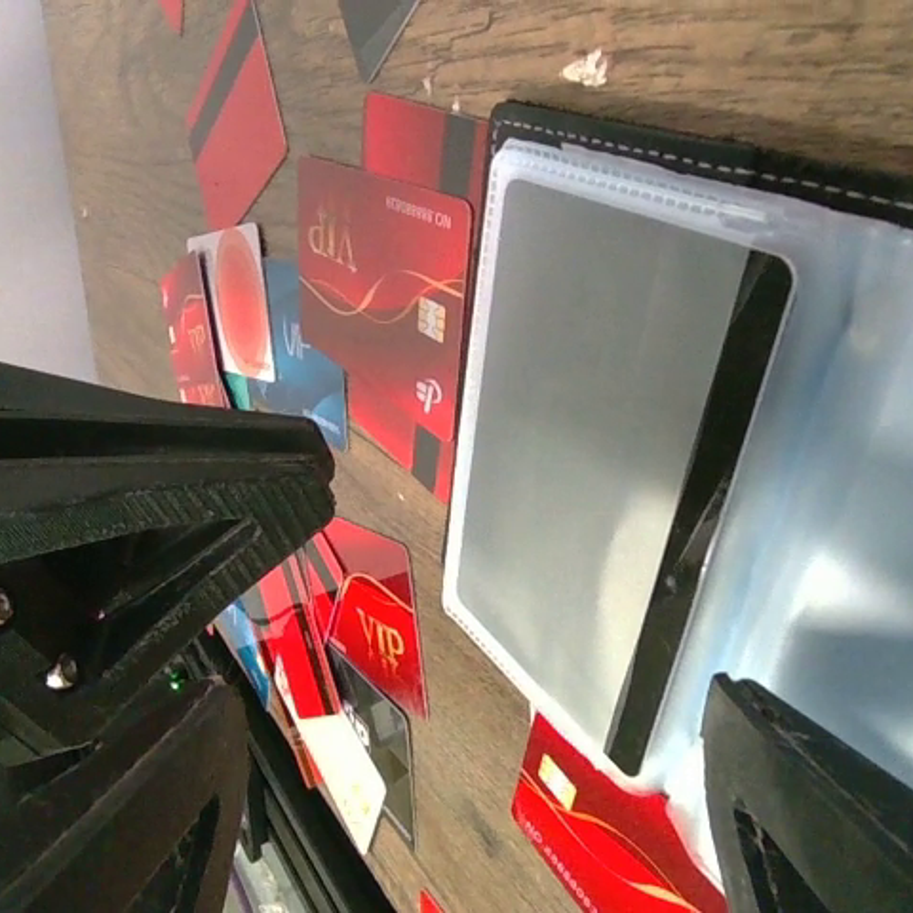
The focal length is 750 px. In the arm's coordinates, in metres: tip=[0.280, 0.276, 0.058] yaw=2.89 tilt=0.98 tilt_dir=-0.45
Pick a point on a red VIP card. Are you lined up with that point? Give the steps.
Red VIP card: at (611, 845)
Spot straight below the gripper: (648, 652)
Offset right in the image ~ -0.018 m
Offset up in the image ~ -0.058 m
Image right, in the arm's axes = (cos(yaw), sin(yaw)) = (cos(2.89), sin(2.89)) = (-0.969, 0.249)
Image up, in the arm's axes = (-sin(yaw), cos(yaw)) = (-0.249, -0.969)
Move = offset right * image right + offset up * image up = -0.018 * (-0.969, 0.249) + (-0.058) * (-0.249, -0.969) = (0.032, 0.052) m
New position = tip + move = (0.280, 0.276) + (0.032, 0.052) = (0.312, 0.328) m
Length of the move = sqrt(0.032**2 + 0.052**2) = 0.061 m
Lined up (within 0.02 m)? 0.061 >= 0.02, so no
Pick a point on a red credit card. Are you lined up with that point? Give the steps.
Red credit card: at (375, 632)
Spot straight below the gripper: (648, 652)
Offset right in the image ~ -0.120 m
Offset up in the image ~ -0.057 m (measured in the arm's xy plane; from this camera angle, the point appears above the landing spot)
Image right, in the arm's axes = (cos(yaw), sin(yaw)) = (cos(2.89), sin(2.89)) = (-0.969, 0.249)
Image up, in the arm's axes = (-sin(yaw), cos(yaw)) = (-0.249, -0.969)
Move = offset right * image right + offset up * image up = -0.120 * (-0.969, 0.249) + (-0.057) * (-0.249, -0.969) = (0.130, 0.025) m
New position = tip + move = (0.280, 0.276) + (0.130, 0.025) = (0.410, 0.301) m
Length of the move = sqrt(0.130**2 + 0.025**2) = 0.132 m
Lined up (within 0.02 m)? 0.132 >= 0.02, so no
